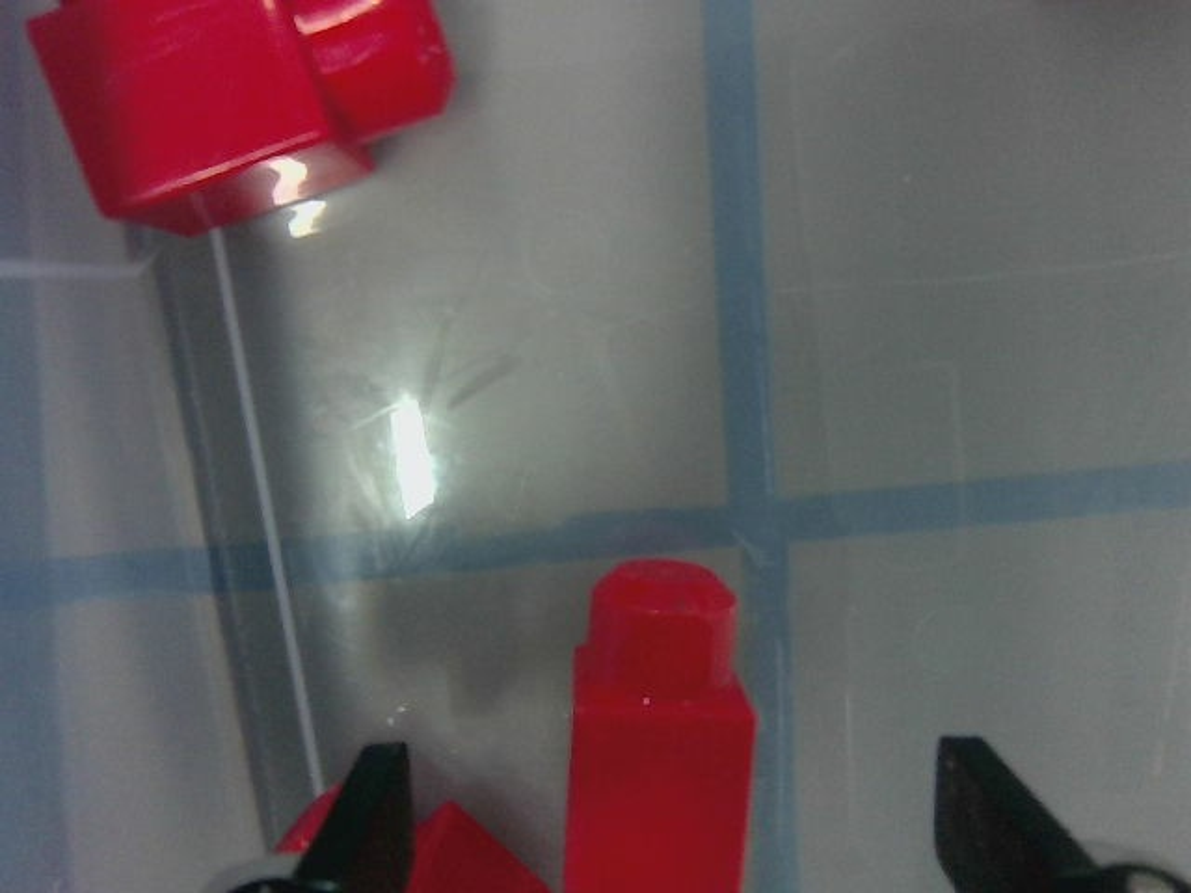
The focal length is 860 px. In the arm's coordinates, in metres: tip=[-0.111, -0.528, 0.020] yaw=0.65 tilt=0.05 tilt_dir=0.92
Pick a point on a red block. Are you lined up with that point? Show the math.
Red block: pixel (663, 726)
Spot straight below the gripper: (667, 759)
Offset right in the image ≈ -0.002 m
Offset up in the image ≈ 0.013 m
Image right, in the arm's axes = (cos(yaw), sin(yaw)) = (cos(0.65), sin(0.65)) = (0.796, 0.605)
Image up, in the arm's axes = (-sin(yaw), cos(yaw)) = (-0.605, 0.796)
Move = offset right * image right + offset up * image up = -0.002 * (0.796, 0.605) + 0.013 * (-0.605, 0.796) = (-0.009, 0.009) m
New position = tip + move = (-0.111, -0.528) + (-0.009, 0.009) = (-0.120, -0.519) m
Length of the move = sqrt((-0.009)^2 + 0.009^2) = 0.013 m
Lined up (within 0.02 m)? 0.013 < 0.02, so yes
